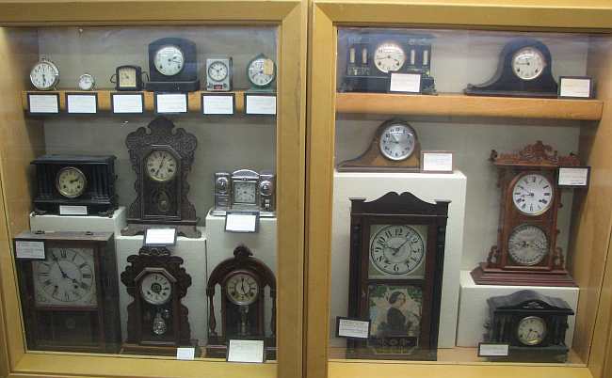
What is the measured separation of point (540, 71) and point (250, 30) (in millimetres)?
759

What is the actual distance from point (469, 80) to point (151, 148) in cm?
86

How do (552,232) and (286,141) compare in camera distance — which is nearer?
(286,141)

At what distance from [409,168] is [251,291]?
1.79 ft

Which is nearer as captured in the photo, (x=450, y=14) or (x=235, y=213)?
(x=450, y=14)

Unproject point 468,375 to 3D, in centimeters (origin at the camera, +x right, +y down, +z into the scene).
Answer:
(43, 49, 140)

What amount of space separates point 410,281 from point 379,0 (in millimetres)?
747

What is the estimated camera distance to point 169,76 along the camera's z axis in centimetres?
136

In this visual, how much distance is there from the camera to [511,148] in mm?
1447

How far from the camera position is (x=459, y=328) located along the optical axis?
4.98 ft

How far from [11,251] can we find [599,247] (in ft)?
4.97

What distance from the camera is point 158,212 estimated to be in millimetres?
1469

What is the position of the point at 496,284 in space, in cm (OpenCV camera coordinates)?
(54, 27, 152)

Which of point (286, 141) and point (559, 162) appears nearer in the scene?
point (286, 141)

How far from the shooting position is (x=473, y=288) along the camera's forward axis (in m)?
1.50

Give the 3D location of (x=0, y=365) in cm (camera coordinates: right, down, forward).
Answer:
(-78, 45, 137)

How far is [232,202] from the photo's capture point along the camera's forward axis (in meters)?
1.44

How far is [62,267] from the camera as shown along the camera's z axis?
1.46 metres

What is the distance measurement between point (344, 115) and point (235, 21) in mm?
337

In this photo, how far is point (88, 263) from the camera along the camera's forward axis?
1460mm

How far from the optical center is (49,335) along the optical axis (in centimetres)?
146
